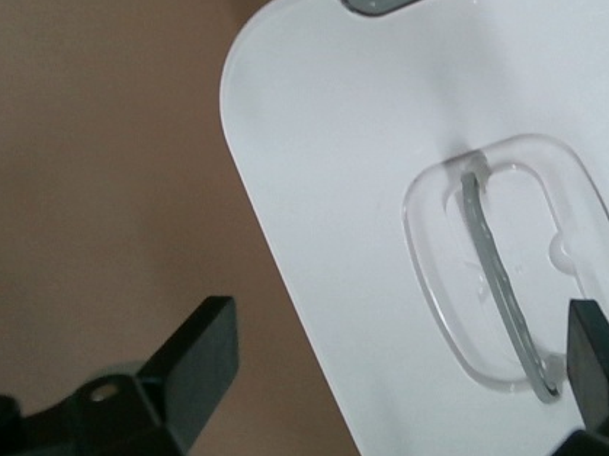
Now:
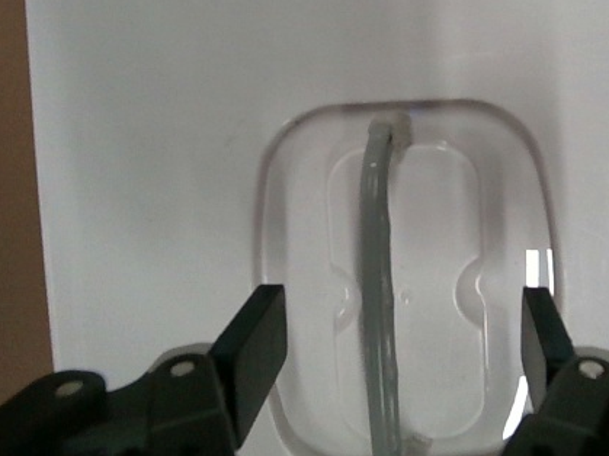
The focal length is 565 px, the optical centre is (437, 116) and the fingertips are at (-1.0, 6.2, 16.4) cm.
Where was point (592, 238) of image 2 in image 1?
out of view
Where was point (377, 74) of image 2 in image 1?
[456, 138]
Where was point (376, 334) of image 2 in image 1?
[502, 300]
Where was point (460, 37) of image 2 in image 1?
[501, 98]
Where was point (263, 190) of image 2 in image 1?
[409, 229]
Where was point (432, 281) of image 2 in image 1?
[532, 254]
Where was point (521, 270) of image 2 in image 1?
[589, 232]
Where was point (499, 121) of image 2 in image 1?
[544, 140]
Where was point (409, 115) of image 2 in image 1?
[484, 155]
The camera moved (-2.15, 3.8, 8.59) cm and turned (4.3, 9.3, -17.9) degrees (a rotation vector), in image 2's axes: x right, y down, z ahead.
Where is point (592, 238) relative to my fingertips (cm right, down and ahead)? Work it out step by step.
In image 1: out of view, so can't triangulate
Estimated depth ≈ 18.0 cm
Right of the camera = (x − centre x) × depth / focal length = (592 − 437) × 18.0 / 565 = 4.9 cm
Down from the camera = (y − centre y) × depth / focal length = (238 − 116) × 18.0 / 565 = 3.9 cm
Offset = (right, down, depth) − fingertips = (4.9, 3.9, 18.0) − (-1.0, 6.2, 16.4) = (5.9, -2.3, 1.6) cm
Would closing now pinch that exact spot? no
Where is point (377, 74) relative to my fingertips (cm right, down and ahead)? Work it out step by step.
In image 1: (456, 138)
Lens distortion: small
With the camera's turn undone = (456, 138) rotated by (-4.3, -9.3, 17.9) degrees = (351, 171)
Shift in y = 171 − 74 = 97 px
Pixels from centre = 171 − 116 = 55 px
Depth = (focal length × move down − pixels from centre × move ahead) / shift = (565 × 3.8 − 55 × 8.59) / 97 = (2147 − 472.45) / 97 = 1674.55 / 97 = 17.3 cm
Right of the camera = (x − centre x) × depth / focal length = (377 − 437) × 17.3 / 565 = -1.8 cm
Down from the camera = (y − centre y) × depth / focal length = (74 − 116) × 17.3 / 565 = -1.3 cm
Offset = (right, down, depth) − fingertips = (-1.8, -1.3, 17.3) − (-1.0, 6.2, 16.4) = (-0.8, -7.5, 0.9) cm
Would closing now pinch that exact spot? no
